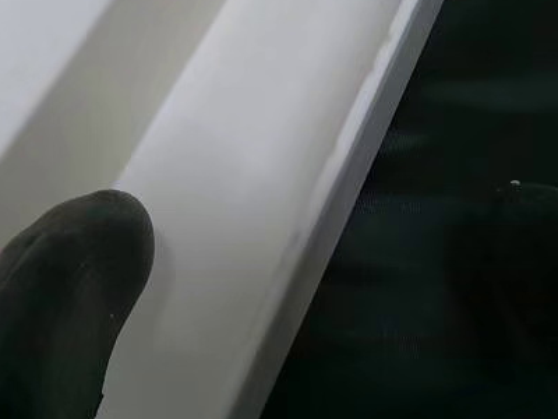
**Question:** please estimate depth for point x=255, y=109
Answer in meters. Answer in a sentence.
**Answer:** By my estimate, point x=255, y=109 is 0.143 meters from the camera.

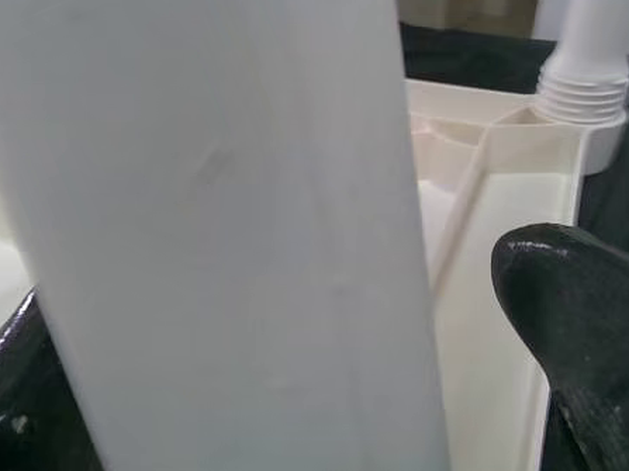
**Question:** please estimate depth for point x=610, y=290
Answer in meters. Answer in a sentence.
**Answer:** By my estimate, point x=610, y=290 is 0.073 meters from the camera.

